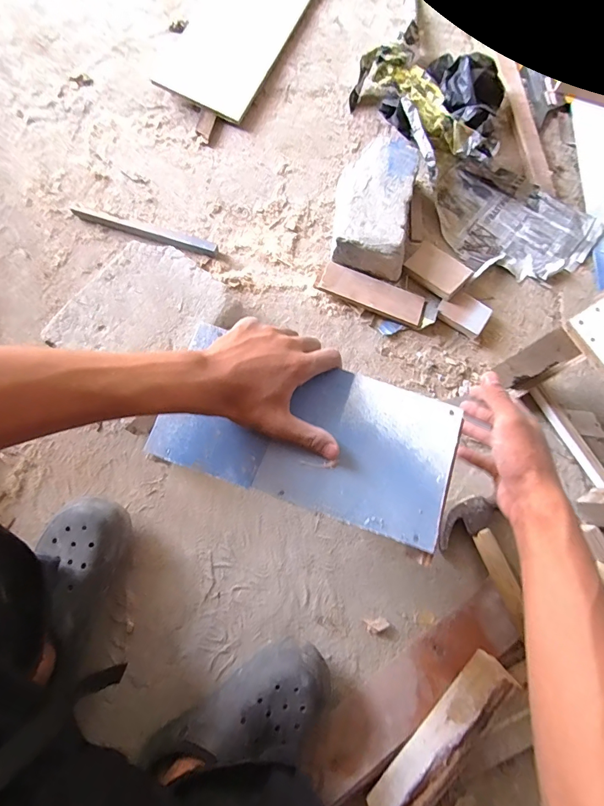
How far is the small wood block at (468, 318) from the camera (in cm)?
63.7
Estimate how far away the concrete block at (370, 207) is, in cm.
64.3
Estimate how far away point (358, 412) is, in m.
0.353
